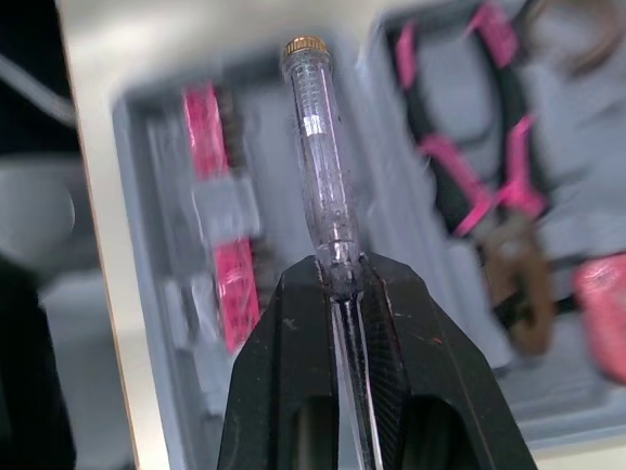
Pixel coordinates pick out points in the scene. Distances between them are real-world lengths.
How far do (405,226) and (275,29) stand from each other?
0.413 feet

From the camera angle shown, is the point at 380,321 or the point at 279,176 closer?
the point at 380,321

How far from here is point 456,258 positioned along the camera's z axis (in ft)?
0.59

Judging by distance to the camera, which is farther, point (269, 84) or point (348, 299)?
point (269, 84)

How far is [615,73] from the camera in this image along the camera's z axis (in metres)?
0.19

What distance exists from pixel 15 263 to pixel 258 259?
0.22 metres

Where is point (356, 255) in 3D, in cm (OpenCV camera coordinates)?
(1.0, 0.5, 9.6)

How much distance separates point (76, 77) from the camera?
0.23 metres

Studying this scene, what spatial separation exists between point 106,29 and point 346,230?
0.22 metres

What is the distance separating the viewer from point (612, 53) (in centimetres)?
19.0

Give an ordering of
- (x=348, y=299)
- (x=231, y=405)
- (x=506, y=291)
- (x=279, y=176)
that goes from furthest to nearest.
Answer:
1. (x=279, y=176)
2. (x=506, y=291)
3. (x=348, y=299)
4. (x=231, y=405)

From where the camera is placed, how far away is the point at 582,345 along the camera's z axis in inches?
6.90

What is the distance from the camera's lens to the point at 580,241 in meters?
0.18

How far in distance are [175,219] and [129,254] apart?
3.3 centimetres

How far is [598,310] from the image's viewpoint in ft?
0.55

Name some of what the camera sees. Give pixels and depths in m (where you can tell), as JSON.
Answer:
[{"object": "clear tester pen", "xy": [320, 157]}, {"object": "pink tape measure", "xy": [617, 319], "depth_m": 0.166}]

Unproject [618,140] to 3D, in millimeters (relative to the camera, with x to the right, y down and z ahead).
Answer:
(133, -41, 184)

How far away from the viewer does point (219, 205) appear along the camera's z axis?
193mm
